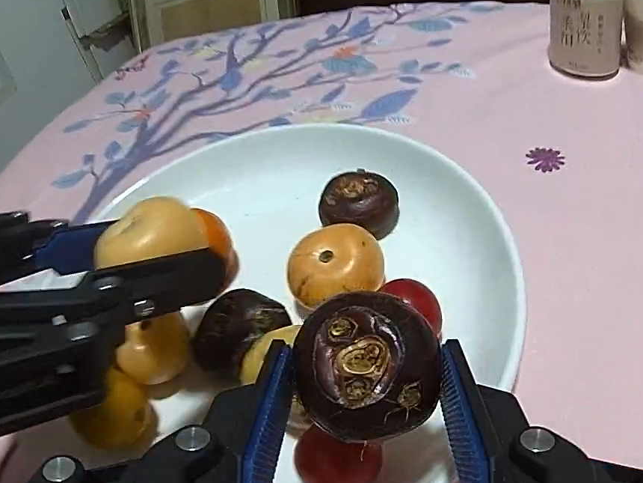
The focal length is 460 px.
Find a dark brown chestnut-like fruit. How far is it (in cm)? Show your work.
Position in the image: (365, 353)
Edge pixels: (361, 291), (372, 440)
Span in pixels = √((372 - 361)² + (440 - 291)²) = 149 px
Actual span ≈ 3.9 cm
Depth = focal length · actual span / span in pixels = 460 · 3.9 / 149 = 12.0 cm
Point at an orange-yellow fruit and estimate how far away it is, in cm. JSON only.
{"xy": [154, 353], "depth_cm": 18.1}
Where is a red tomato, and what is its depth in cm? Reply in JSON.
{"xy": [336, 471], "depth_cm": 13.6}
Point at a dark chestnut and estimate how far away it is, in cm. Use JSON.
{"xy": [237, 315], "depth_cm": 19.2}
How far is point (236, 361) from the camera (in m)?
0.183
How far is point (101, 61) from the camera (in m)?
1.329
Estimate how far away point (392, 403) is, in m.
0.105
